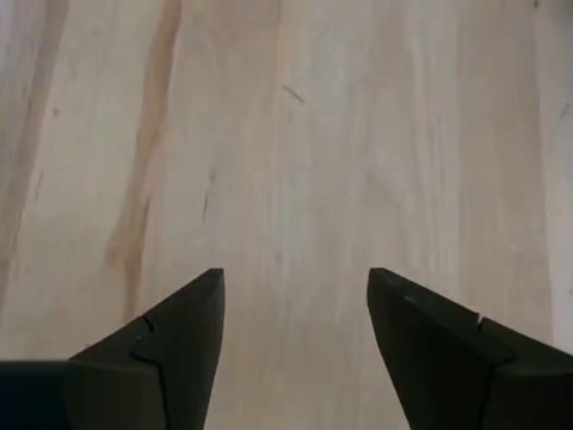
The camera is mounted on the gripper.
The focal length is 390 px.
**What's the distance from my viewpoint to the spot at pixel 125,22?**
Roughly 16.4cm.

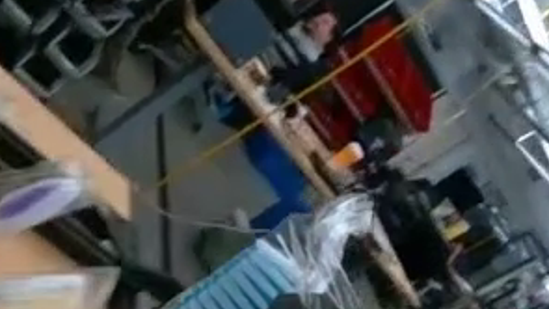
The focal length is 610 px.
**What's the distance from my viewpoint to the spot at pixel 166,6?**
Roughly 205.3cm.

